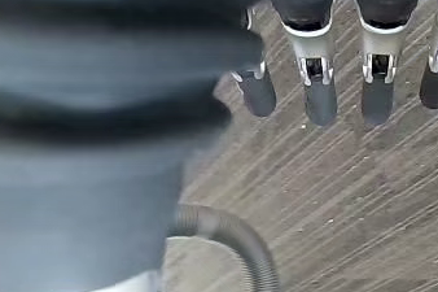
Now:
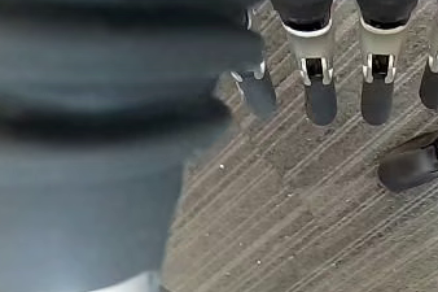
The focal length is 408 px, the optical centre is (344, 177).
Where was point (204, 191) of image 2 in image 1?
[283, 148]
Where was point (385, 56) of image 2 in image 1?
on the gripper
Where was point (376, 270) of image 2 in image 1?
out of view
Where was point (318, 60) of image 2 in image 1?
on the gripper
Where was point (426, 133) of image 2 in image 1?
out of view
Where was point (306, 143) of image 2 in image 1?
hidden
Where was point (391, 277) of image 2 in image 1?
out of view
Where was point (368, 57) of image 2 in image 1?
on the gripper
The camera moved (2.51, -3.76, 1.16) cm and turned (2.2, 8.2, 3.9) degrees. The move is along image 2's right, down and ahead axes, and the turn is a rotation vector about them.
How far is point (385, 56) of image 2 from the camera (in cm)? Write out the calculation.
Match in image 1: it moves with the camera, so can't triangulate
Depth ≈ 16.7 cm
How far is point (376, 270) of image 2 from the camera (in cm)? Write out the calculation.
Match in image 1: out of view, so can't triangulate
Depth ≈ 69.2 cm
